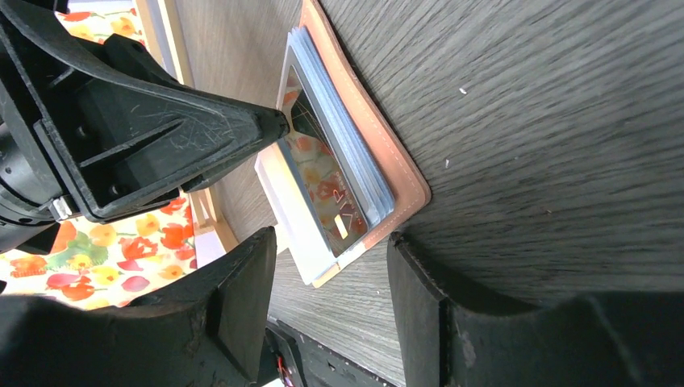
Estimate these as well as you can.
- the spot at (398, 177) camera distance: 13 cm
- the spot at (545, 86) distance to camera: 8 cm
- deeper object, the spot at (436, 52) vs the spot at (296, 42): The spot at (296, 42)
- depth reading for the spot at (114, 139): 16 cm
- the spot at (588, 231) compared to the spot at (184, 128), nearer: The spot at (588, 231)
